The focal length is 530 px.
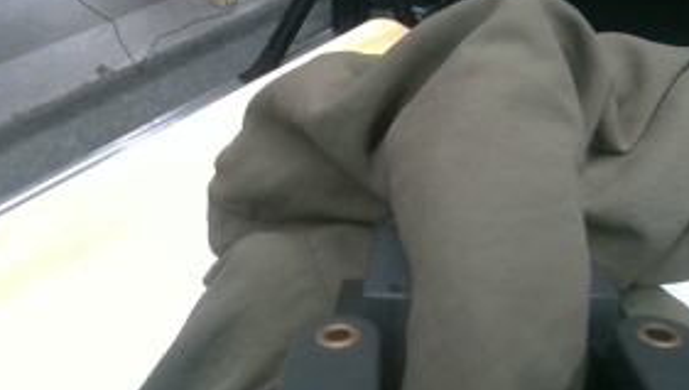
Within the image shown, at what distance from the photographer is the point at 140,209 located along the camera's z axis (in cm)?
41.6

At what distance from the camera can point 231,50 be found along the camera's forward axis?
152.7 centimetres

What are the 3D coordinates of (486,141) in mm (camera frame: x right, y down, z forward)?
(22, -8, 81)

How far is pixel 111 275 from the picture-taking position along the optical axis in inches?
14.25

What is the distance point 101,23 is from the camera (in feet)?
5.147

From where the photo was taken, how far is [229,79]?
1.456 m

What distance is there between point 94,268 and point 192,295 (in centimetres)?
6.8

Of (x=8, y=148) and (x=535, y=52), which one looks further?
(x=8, y=148)

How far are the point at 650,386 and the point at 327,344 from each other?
0.132 ft

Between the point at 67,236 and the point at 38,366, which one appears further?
the point at 67,236

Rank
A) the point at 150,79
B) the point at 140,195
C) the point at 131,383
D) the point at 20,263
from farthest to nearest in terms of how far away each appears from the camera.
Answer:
the point at 150,79
the point at 140,195
the point at 20,263
the point at 131,383

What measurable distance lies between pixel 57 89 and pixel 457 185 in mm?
1509

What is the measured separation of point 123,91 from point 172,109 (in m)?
0.134

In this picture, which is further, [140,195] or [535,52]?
[140,195]

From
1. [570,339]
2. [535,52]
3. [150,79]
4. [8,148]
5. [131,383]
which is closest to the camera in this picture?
[570,339]

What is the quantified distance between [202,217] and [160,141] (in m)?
0.108

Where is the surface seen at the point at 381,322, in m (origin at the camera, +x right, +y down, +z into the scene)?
(0.006, 0.019, 0.080)

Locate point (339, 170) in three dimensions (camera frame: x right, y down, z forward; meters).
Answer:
(-0.001, -0.006, 0.123)

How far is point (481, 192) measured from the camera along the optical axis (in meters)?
0.077

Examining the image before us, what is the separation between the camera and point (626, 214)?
9.5 cm

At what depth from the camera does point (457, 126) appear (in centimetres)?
8.4

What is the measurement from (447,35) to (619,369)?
65 millimetres

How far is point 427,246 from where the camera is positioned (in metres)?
0.078
